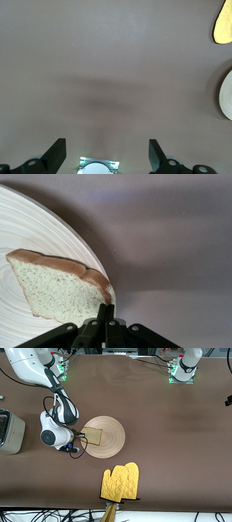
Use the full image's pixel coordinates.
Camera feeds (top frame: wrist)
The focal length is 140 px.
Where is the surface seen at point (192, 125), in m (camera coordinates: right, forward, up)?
(0.356, 0.664, -0.178)

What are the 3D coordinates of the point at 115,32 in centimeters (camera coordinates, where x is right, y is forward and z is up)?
(-0.6, 54.3, 21.9)

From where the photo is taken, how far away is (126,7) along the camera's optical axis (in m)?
0.520

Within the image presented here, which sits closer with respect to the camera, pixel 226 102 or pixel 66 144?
pixel 226 102

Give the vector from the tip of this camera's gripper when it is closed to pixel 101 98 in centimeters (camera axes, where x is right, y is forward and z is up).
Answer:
(-5.7, 45.1, 1.9)

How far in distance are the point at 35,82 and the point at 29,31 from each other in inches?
8.03

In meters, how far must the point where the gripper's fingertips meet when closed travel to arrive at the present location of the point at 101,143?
0.557

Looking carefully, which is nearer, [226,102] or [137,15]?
[137,15]

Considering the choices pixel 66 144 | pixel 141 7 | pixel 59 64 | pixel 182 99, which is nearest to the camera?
pixel 141 7

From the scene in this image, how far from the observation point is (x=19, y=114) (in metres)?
0.630

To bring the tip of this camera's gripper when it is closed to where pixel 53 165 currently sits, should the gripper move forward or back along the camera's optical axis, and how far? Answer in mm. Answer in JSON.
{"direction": "back", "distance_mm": 42}

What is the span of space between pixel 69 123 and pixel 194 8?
0.699m

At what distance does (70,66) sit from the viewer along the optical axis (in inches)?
22.64

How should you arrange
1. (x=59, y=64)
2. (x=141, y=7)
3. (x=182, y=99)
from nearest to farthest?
(x=141, y=7)
(x=59, y=64)
(x=182, y=99)

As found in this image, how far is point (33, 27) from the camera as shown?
0.533 metres

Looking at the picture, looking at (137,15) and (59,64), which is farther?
(59,64)

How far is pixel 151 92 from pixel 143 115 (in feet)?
0.381

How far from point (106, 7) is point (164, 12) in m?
0.222

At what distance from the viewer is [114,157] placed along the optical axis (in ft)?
2.309

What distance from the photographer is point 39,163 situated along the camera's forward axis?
103mm

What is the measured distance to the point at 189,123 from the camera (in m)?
0.661

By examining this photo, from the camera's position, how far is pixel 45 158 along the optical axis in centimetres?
11.5

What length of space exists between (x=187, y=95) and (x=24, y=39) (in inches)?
28.13

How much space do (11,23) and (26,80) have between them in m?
0.222

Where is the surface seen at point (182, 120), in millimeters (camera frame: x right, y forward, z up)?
(305, 656, -151)

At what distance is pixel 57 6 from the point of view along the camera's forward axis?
515mm

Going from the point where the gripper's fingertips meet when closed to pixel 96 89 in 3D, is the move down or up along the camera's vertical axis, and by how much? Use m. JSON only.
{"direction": "up", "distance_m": 0.056}
